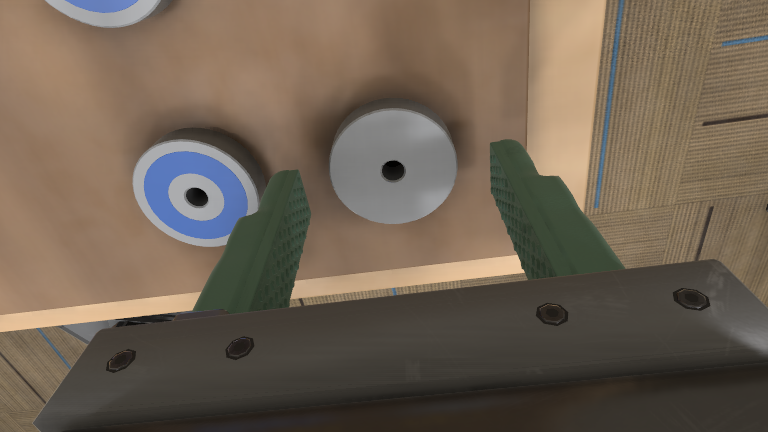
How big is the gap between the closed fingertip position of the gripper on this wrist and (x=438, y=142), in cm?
2.1

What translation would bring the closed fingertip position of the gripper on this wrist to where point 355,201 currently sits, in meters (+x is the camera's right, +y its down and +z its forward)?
(-0.016, 0.007, 0.017)

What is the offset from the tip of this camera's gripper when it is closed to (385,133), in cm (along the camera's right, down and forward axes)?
(-0.4, -1.7, 0.1)

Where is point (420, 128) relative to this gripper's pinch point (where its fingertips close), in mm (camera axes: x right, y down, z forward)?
(9, -19, 0)

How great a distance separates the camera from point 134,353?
7.6 cm

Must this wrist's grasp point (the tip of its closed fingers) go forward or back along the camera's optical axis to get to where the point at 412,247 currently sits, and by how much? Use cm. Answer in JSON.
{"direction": "forward", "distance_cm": 4.6}

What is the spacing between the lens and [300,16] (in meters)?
0.155

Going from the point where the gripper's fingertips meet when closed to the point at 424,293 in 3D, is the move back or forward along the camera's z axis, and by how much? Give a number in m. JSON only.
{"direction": "back", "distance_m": 0.086}

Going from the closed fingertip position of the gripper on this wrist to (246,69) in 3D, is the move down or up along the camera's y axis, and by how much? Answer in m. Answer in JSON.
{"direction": "up", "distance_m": 0.041}

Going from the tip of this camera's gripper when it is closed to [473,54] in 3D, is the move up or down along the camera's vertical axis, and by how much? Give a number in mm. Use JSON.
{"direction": "up", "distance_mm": 45}

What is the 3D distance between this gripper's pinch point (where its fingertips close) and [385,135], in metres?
0.017

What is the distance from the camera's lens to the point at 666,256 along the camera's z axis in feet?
3.957

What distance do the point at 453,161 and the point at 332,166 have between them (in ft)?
0.153

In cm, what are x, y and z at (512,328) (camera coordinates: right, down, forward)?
(2.0, 1.7, 6.8)

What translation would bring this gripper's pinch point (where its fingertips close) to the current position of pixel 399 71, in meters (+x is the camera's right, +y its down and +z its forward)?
(0.001, -0.040, 0.002)

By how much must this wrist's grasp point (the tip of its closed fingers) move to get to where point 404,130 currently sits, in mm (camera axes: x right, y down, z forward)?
(3, -18, 1)

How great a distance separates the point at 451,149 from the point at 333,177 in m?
0.047

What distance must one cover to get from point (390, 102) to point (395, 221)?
0.160ft

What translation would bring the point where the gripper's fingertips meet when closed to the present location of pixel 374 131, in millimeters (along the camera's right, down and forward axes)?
(-8, -18, 1)

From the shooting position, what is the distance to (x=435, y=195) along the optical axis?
0.179 metres
